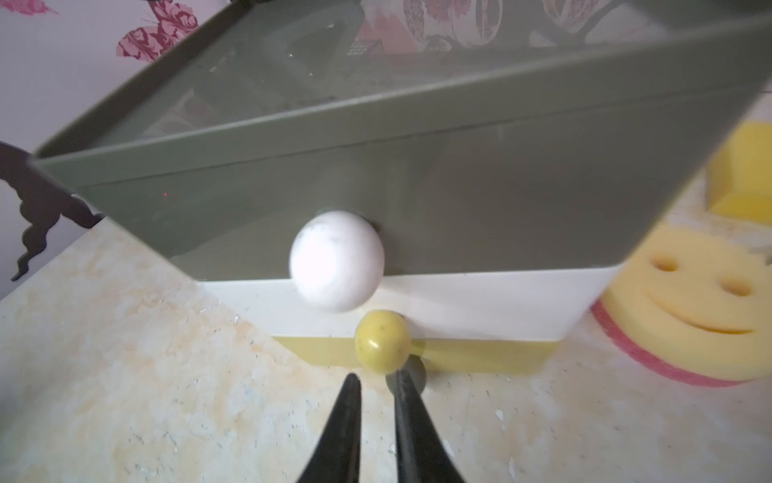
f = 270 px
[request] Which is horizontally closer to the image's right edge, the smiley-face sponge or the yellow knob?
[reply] the smiley-face sponge
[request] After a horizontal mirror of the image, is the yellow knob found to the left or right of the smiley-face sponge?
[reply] right
